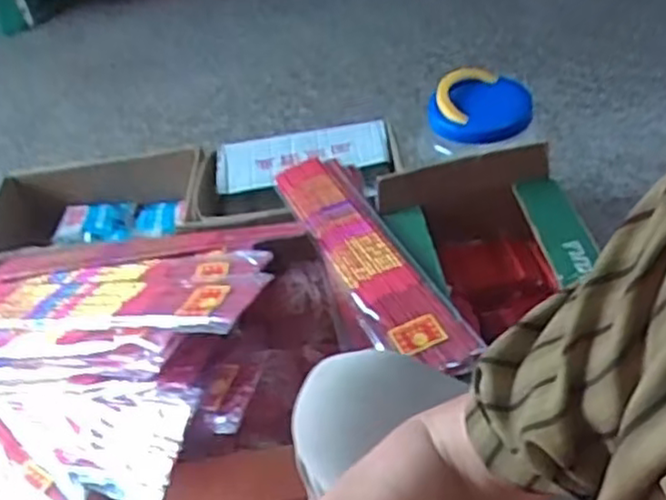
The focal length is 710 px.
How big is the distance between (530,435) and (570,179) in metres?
1.090

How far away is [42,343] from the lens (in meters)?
0.836

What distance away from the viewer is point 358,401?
519 mm

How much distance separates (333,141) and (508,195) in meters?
0.297

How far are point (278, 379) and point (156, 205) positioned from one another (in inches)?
17.55

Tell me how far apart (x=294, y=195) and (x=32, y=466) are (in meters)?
0.465

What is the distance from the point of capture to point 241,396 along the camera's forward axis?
29.88 inches

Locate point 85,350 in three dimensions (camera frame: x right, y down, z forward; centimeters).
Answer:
(-27.5, 11.2, 79.3)

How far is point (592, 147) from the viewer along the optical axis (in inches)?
55.90

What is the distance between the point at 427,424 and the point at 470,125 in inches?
27.16

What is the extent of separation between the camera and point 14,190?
1224mm

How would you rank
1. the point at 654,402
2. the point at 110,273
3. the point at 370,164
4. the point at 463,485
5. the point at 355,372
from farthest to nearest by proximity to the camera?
the point at 370,164 > the point at 110,273 > the point at 355,372 > the point at 463,485 > the point at 654,402

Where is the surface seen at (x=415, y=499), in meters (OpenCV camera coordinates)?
(0.042, 0.127, 0.357)

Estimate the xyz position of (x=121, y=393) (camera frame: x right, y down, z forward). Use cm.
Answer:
(-22.9, 15.5, 76.8)

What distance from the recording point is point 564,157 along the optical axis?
1380mm

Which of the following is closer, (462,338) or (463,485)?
(463,485)

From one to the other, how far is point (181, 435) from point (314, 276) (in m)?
0.390

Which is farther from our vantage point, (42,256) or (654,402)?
(42,256)

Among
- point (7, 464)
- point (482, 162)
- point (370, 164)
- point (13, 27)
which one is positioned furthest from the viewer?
point (13, 27)

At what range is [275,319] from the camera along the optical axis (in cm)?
101.4

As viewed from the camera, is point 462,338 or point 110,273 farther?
point 110,273

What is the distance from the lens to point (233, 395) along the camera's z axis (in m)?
0.763

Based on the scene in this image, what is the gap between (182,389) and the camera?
74.0cm
